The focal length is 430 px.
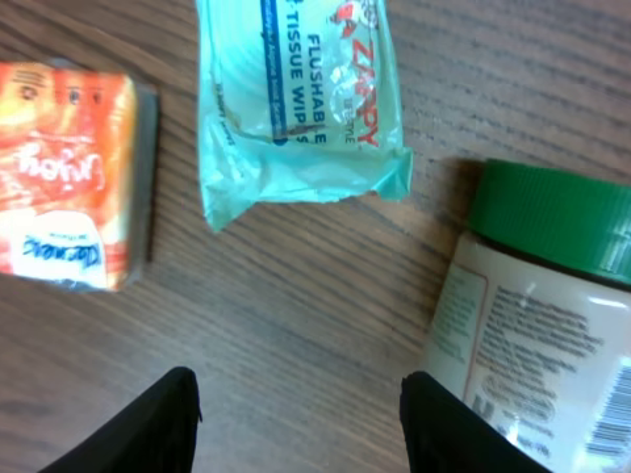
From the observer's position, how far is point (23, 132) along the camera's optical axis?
5.36 inches

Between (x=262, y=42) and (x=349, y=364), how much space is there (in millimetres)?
129

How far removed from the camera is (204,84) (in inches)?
5.25

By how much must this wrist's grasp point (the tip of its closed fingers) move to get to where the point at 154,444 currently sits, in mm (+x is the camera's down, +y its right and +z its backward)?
(0, -24, 26)

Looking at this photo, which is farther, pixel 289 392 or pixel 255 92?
pixel 289 392

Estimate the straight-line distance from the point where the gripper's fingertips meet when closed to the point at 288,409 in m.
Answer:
0.102

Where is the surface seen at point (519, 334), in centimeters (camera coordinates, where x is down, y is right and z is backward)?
(2.5, 5.3, -11.2)

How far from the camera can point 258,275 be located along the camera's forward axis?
175mm

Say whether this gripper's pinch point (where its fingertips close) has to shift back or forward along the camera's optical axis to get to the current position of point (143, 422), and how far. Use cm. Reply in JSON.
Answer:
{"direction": "back", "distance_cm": 2.8}

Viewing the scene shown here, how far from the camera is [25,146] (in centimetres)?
13.7

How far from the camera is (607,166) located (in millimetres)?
159

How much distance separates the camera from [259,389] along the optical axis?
18.6cm

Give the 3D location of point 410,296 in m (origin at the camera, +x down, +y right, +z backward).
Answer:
(0.024, 0.038, -0.174)

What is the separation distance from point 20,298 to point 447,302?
0.177 metres

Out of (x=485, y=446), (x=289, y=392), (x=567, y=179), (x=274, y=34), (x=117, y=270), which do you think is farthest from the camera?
(x=289, y=392)

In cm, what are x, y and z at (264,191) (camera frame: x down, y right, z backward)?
(-1.6, -1.8, -15.2)

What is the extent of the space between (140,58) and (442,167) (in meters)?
0.121

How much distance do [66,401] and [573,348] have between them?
20.4 centimetres

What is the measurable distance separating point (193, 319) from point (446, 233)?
4.32 inches

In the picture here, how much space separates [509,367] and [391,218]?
0.233 ft

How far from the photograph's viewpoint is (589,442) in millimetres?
109

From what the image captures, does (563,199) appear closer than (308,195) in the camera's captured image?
Yes

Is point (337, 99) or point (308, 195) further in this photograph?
point (308, 195)

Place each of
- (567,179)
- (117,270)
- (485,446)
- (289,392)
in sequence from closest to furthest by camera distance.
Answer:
1. (485,446)
2. (567,179)
3. (117,270)
4. (289,392)

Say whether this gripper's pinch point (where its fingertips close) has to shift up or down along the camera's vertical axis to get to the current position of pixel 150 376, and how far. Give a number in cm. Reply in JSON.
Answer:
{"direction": "down", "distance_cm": 2.8}

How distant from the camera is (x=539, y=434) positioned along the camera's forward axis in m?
0.111

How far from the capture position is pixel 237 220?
0.557ft
